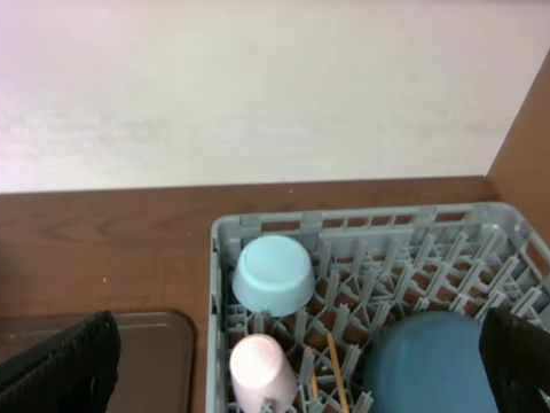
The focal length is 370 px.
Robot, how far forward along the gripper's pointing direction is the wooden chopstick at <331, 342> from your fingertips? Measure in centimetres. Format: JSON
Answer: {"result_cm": 30.8}
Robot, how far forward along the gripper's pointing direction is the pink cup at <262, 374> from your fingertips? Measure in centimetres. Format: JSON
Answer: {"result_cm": 20.5}
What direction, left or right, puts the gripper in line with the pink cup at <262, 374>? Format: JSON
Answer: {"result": "left"}
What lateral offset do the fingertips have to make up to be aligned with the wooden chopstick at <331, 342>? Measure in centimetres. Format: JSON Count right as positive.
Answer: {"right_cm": 5.3}
